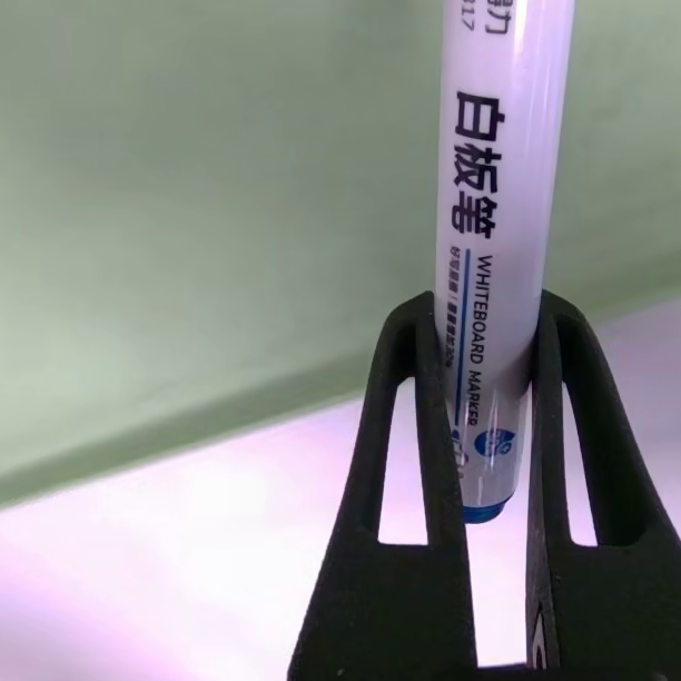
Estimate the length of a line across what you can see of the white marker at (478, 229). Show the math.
True span ≈ 1.6 cm
Edge pixels: (438, 227), (548, 234)
Span in the image = √((548 - 438)² + (234 - 227)²) = 110 px
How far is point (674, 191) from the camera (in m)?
0.155
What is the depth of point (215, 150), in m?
0.170
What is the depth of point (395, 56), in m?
0.150
